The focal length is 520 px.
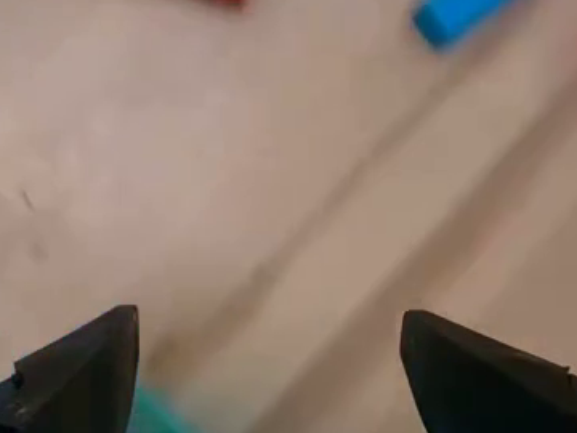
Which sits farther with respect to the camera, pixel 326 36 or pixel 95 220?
pixel 326 36

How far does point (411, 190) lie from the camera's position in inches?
10.55

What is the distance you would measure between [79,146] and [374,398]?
0.601 ft

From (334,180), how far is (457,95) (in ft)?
0.261

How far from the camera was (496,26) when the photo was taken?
0.289 m

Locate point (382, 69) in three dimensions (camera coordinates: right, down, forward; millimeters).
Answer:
(45, -73, 271)

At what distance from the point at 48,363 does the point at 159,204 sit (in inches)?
6.56

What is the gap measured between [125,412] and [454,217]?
21.3 cm

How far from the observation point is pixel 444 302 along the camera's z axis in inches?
10.47

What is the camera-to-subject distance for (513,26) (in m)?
0.292

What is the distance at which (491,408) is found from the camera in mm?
78

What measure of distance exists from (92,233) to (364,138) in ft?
0.456

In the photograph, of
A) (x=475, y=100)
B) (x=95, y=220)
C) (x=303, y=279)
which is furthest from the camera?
(x=475, y=100)

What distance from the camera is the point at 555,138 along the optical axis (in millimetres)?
291

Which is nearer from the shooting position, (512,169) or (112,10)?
(112,10)

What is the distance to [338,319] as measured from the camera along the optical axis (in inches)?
9.91

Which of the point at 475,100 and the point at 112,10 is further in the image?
the point at 475,100

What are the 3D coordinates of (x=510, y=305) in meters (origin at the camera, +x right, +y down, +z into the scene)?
(0.110, 0.045, 0.275)

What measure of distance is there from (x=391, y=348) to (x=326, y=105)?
0.123 m

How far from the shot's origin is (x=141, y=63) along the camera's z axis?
0.241m

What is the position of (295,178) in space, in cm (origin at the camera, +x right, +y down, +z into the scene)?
(0.3, -1.8, 25.4)

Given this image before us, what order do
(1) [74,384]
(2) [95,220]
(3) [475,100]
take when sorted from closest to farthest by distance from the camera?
(1) [74,384] → (2) [95,220] → (3) [475,100]

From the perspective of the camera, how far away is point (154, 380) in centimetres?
22.7
